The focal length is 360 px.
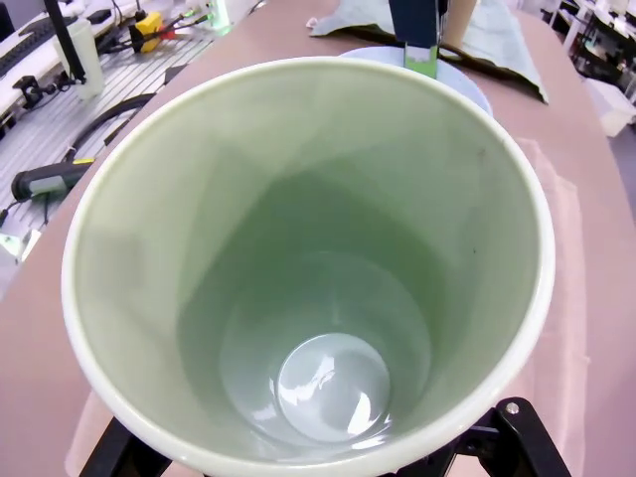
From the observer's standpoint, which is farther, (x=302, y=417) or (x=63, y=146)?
(x=63, y=146)

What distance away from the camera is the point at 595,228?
0.301 m

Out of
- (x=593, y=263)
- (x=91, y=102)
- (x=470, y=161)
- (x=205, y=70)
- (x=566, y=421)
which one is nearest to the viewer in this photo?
(x=470, y=161)

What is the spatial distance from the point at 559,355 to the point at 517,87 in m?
0.390

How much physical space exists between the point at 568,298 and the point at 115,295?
318mm

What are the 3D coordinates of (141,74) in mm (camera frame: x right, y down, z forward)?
(-389, -373, 647)

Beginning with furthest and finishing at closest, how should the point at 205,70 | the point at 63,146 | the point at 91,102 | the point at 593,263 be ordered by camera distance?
the point at 91,102
the point at 63,146
the point at 205,70
the point at 593,263

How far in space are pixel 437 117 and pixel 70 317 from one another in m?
0.104

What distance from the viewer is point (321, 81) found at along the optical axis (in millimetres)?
100

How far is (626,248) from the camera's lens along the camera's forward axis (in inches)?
11.45

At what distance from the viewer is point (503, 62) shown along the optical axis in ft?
1.456

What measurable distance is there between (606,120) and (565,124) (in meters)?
2.127

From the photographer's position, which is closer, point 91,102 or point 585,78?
point 91,102

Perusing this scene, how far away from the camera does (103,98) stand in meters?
0.602

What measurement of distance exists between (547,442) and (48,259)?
0.350m

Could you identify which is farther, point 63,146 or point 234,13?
point 234,13

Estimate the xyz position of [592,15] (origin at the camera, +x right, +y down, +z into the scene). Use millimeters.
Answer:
(1962, -1682, 1664)

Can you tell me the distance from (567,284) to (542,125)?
9.29 inches

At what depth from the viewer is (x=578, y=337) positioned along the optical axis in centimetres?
23.8

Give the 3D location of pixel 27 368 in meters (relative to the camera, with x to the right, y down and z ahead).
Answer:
(-0.228, 0.093, 0.200)

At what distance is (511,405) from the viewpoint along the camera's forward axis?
0.288 ft

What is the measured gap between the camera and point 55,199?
459mm

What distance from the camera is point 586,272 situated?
10.69 inches
